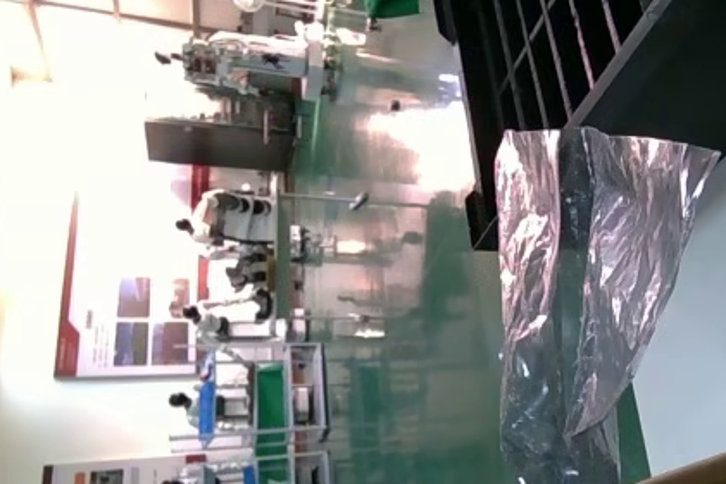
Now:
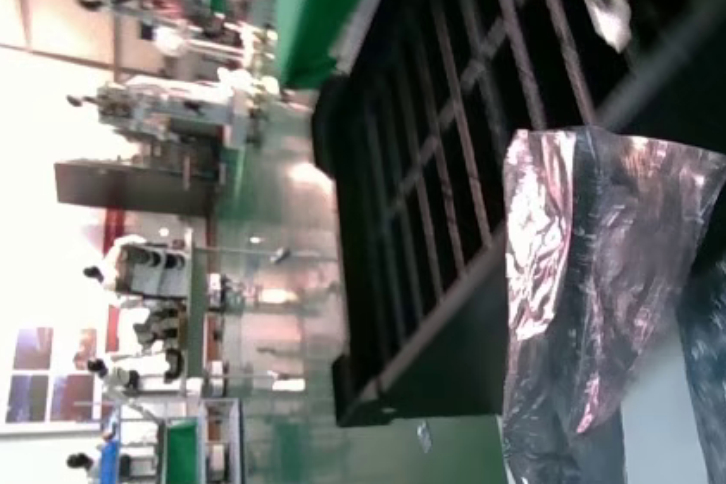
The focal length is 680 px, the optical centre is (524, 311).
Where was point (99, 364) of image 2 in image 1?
[193, 310]
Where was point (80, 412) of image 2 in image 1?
[178, 355]
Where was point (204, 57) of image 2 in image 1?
[278, 12]
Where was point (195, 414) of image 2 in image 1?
[281, 358]
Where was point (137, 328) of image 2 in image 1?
[229, 272]
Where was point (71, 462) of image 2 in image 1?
[173, 401]
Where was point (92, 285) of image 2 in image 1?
[183, 236]
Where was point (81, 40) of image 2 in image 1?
[164, 1]
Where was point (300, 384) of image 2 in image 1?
[380, 331]
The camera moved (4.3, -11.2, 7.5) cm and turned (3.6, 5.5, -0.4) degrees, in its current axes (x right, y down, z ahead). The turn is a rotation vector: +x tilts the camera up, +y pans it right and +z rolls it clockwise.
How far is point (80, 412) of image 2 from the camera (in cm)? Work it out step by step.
Same point in image 1: (178, 355)
Lens distortion: small
Corrected for the turn = (178, 355) rotated by (-3.6, -5.5, 0.4) degrees = (88, 399)
Parallax in y = 399 - 412 = -13 px
Pixels from centre = 399 - 311 = 88 px
Depth = (focal length * move down - pixels from centre * move ahead) / parallax = (680 * (-11.2) - 88 * 7.5) / (-13) = (-7616 - 660) / (-13) = -8276 / (-13) = 636.6 cm
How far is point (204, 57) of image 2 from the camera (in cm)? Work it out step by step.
Same point in image 1: (278, 12)
Lens distortion: small
Corrected for the turn = (278, 12) rotated by (-3.6, -5.5, 0.4) degrees = (211, 49)
Parallax in y = 49 - 57 = -8 px, too small to triangulate
Depth: about 544.1 cm
